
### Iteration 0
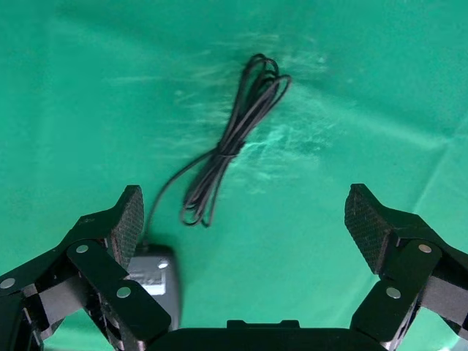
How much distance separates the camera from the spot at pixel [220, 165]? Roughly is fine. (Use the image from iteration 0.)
The depth is 26 centimetres.

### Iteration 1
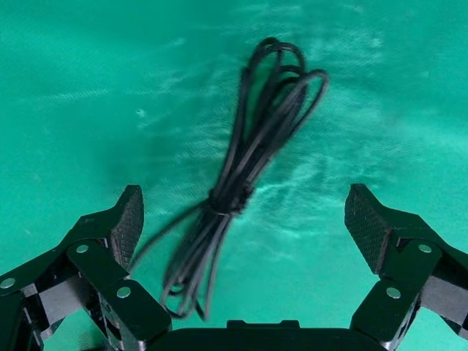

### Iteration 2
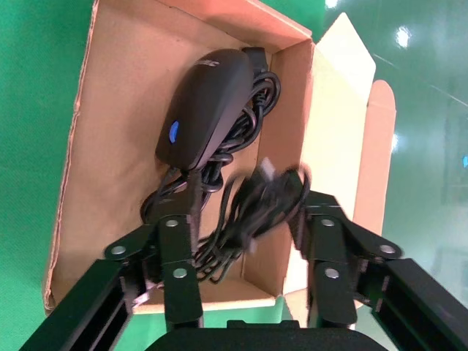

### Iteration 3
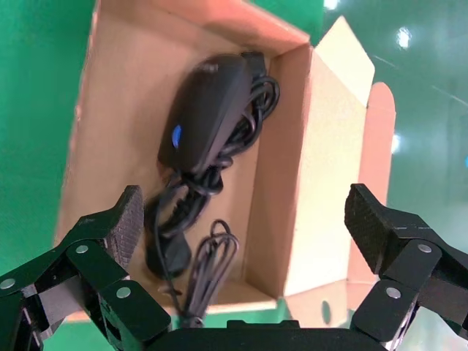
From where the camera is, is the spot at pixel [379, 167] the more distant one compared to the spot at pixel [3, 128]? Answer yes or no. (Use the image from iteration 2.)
Yes
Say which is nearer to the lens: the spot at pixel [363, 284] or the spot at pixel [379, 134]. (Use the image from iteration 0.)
The spot at pixel [379, 134], by the look of it.
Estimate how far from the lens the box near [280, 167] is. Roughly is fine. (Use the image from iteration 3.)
Looks like 30 centimetres.
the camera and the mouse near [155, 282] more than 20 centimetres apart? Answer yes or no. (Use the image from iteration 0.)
Yes
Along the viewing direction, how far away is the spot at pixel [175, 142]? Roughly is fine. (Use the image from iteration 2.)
24 centimetres from the camera.
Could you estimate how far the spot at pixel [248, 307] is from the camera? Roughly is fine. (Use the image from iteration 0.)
Approximately 32 centimetres.
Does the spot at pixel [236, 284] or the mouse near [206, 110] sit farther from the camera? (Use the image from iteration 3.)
That would be the spot at pixel [236, 284].
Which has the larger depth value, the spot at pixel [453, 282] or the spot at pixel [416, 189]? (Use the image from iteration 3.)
The spot at pixel [416, 189], I'd say.
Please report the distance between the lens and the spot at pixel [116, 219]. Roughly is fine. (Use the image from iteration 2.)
That's 24 centimetres.
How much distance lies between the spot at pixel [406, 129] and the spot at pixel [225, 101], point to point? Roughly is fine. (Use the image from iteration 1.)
It comes to 9 centimetres.
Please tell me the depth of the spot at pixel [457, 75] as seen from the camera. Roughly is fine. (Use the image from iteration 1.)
I'd estimate 16 centimetres.
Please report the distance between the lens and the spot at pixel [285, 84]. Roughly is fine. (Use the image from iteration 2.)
I'd say 31 centimetres.
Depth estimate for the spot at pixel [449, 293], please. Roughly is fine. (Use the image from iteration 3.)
Maybe 10 centimetres.
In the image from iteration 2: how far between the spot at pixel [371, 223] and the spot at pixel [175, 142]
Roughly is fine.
That's roughly 31 centimetres.
